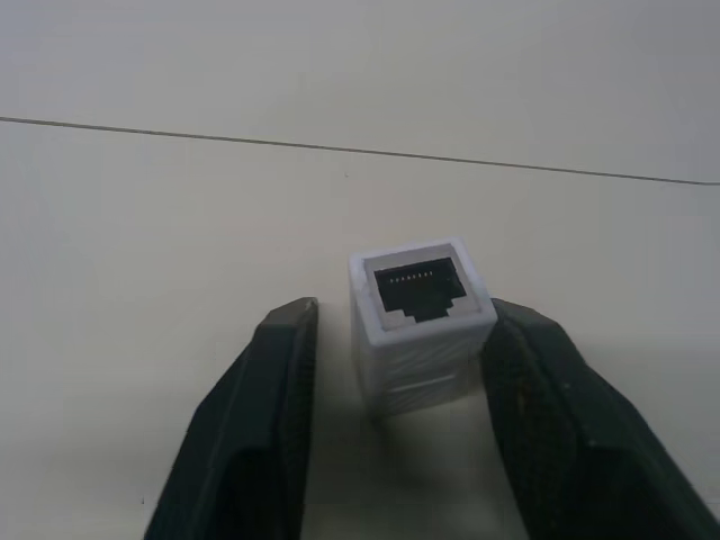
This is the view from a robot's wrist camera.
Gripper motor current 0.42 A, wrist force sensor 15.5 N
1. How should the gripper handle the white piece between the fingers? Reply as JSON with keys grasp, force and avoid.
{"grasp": "close on two opposite side walls", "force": "light to moderate", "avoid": "poking or touching the contacts inside the socket"}
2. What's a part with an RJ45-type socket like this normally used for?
It's normally used to plug in an Ethernet cable and connect it to another cable or device.
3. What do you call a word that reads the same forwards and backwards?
It's called a palindrome, like "level".
4. Please report the distance between the lens and the point at (477, 282). No need to be exact.
About 9 centimeters.
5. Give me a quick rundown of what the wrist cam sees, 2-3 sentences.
A small white block with a dark network-style socket in its top face sits on a pale, plain surface. Two dark gripper fingers reach in from the bottom of the frame, one on either side of it. A thin dark line runs across the surface behind it.
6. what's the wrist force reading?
15.5 N
